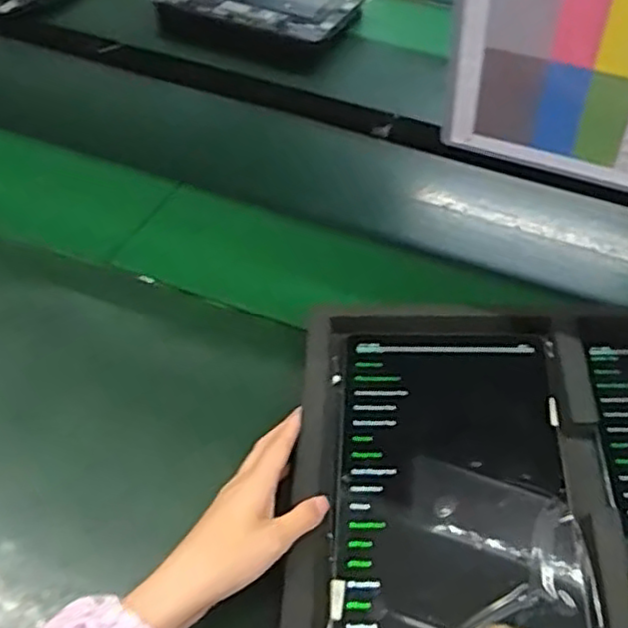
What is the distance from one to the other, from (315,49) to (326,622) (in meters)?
0.755

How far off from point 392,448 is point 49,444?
0.267 meters

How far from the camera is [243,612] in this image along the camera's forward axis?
1.575ft

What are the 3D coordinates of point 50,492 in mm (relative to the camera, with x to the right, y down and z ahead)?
(-190, 132, 566)

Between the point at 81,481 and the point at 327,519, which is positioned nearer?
the point at 327,519

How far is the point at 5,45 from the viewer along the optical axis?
101.0 cm

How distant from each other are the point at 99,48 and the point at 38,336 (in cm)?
48.0

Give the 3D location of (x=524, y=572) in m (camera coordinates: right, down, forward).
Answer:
(0.144, 0.173, 0.470)

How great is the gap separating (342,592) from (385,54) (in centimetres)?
73.3

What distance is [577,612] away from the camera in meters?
0.452

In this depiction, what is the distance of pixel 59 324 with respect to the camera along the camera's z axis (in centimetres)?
66.7

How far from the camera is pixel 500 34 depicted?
1.171ft

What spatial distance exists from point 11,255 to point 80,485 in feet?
0.890

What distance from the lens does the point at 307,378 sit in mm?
578

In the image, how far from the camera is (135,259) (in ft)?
2.322

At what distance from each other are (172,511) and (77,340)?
186mm

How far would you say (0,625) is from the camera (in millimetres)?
520

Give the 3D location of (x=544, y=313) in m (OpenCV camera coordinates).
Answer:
(0.200, -0.001, 0.589)

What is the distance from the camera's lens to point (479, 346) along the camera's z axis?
23.11 inches
